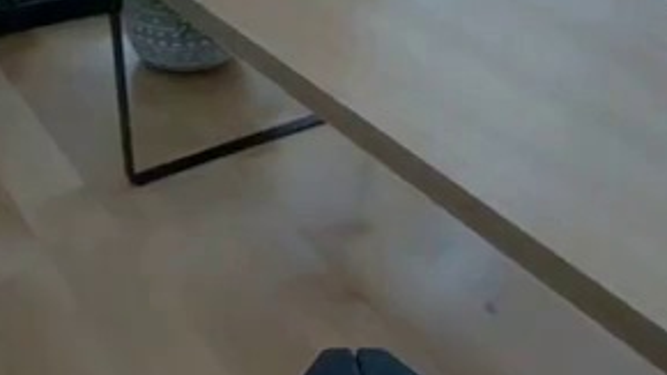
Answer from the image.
- How much distance separates the camera from pixel column 327, row 67?
- 28.6 cm
- Which object, pixel column 380, row 339 or pixel column 656, row 189, has more distance to the camera?
- pixel column 380, row 339
- What's the length of the vector from pixel column 327, row 67 to pixel column 164, row 31?
- 28.6 cm
- Farther one, pixel column 645, row 164 or pixel column 164, row 31?
- pixel column 164, row 31
- what depth is pixel column 649, row 235 at
- 22.1 cm
- If I drew a straight line from pixel column 649, row 235 to pixel column 461, row 307, how long would it be?
- 18.4 cm
- distance camera pixel column 461, row 307
- 39.7 cm
- Let me check the distance from pixel column 645, row 164 to pixel column 380, row 339.
- 16.7 cm
